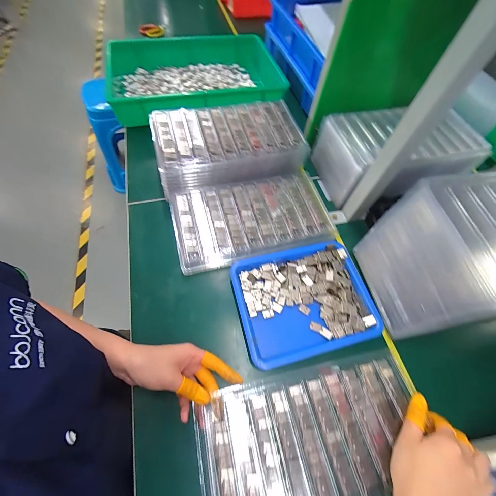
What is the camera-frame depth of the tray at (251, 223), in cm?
47.4
